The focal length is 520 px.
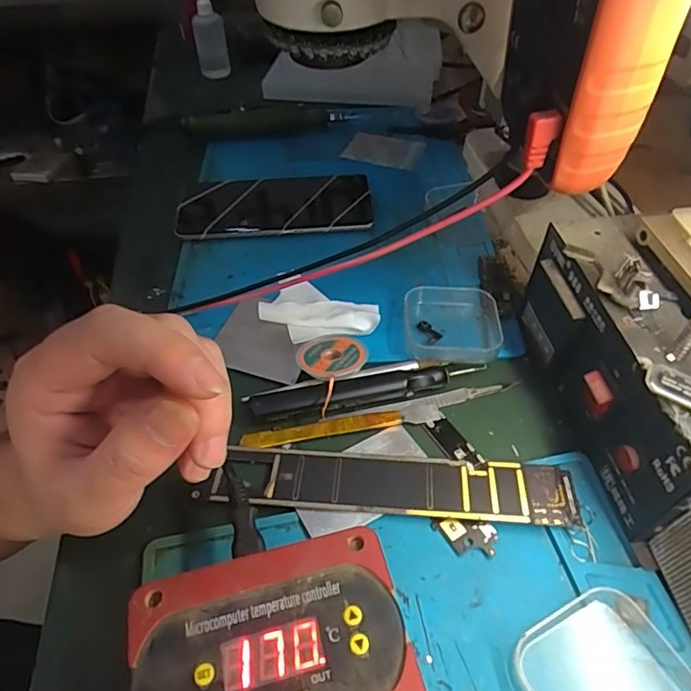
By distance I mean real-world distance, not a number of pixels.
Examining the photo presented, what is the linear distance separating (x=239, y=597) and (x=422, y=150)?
0.437m

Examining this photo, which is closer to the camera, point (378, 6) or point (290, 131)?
point (378, 6)

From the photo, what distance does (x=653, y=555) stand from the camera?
10.15 inches

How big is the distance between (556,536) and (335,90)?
1.582 ft

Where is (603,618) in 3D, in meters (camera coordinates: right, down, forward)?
(0.120, 0.127, 0.242)

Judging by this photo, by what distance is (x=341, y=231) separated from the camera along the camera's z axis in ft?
1.421

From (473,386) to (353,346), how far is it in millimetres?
82

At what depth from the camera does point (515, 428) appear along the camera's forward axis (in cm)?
31.8

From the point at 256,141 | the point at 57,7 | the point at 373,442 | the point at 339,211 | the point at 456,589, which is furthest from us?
the point at 57,7

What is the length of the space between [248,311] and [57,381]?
0.671 feet

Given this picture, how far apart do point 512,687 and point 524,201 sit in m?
0.343

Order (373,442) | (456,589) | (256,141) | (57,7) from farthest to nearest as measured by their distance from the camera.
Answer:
(57,7), (256,141), (373,442), (456,589)

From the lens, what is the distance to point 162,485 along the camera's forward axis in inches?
11.36

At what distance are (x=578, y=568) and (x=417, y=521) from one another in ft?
0.268

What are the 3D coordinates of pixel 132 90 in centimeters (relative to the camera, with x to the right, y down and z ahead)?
(-39.5, -47.3, 96.8)

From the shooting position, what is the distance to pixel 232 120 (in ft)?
1.735

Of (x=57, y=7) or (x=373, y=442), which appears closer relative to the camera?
(x=373, y=442)

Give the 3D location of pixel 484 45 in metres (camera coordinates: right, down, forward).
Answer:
(0.087, -0.188, 0.328)

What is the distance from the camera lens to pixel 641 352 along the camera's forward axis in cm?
24.3

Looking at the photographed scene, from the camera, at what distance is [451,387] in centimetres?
33.3

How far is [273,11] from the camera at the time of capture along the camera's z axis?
351 millimetres

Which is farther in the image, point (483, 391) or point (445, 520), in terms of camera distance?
point (483, 391)

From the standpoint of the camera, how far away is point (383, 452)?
307 millimetres
